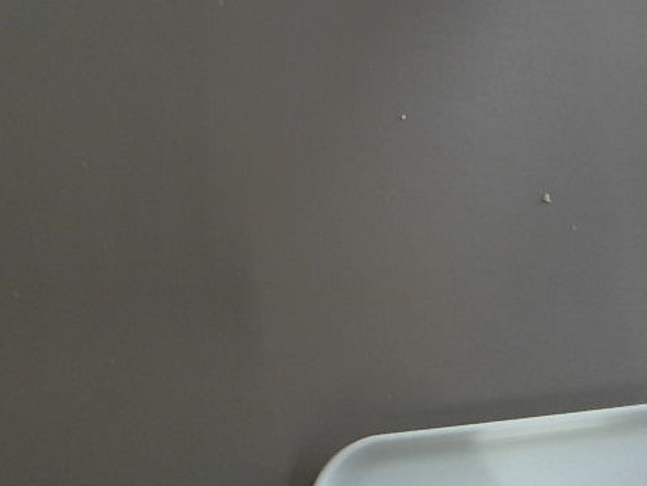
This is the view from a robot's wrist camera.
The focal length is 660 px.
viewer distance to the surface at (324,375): 31 cm
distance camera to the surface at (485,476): 30 cm
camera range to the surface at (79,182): 32 cm
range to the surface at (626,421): 31 cm
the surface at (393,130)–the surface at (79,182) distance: 16 cm
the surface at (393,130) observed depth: 35 cm
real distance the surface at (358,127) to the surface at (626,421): 19 cm
